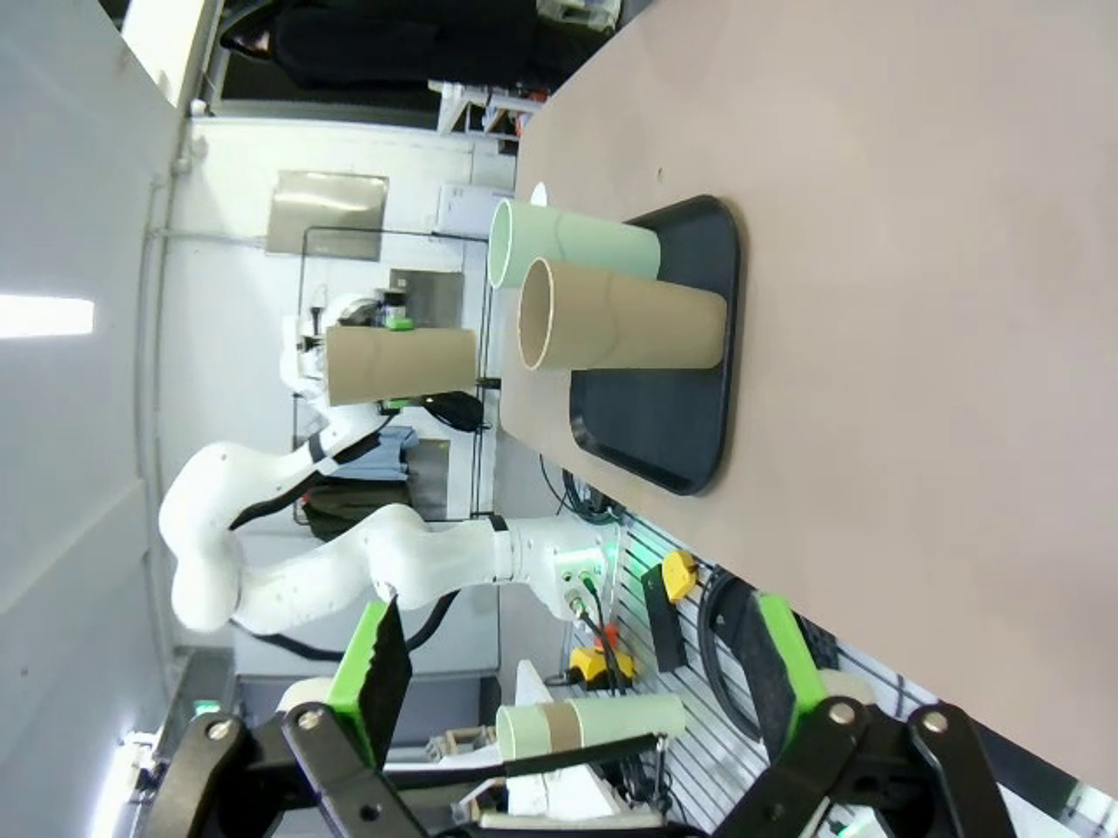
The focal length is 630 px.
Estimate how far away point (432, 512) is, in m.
4.326
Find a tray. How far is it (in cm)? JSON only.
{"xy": [654, 423], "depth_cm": 61.8}
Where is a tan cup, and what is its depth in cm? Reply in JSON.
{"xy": [587, 318], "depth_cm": 44.0}
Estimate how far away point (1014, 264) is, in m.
0.254
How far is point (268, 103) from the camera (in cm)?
364.7
